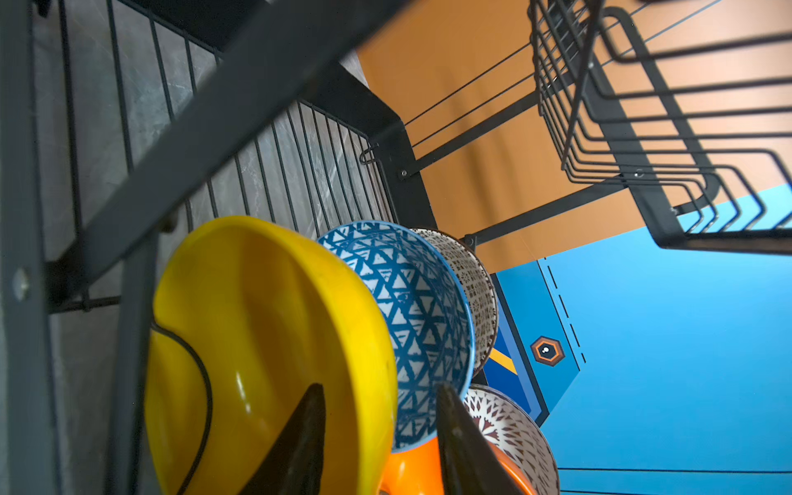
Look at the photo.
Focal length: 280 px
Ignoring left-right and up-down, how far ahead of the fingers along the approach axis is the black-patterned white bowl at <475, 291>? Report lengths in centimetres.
9.3 centimetres
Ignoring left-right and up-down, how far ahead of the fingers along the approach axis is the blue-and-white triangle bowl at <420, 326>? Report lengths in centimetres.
5.6 centimetres
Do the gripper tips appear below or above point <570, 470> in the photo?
above
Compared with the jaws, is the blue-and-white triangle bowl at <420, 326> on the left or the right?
right
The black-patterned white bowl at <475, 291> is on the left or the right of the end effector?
right
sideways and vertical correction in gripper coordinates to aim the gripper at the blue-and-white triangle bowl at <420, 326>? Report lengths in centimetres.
right: 1.8 centimetres, down: 2.1 centimetres
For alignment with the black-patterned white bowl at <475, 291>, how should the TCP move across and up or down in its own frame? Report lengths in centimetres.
right: 5.9 centimetres, down: 2.5 centimetres
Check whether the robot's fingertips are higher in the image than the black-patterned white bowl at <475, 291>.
no
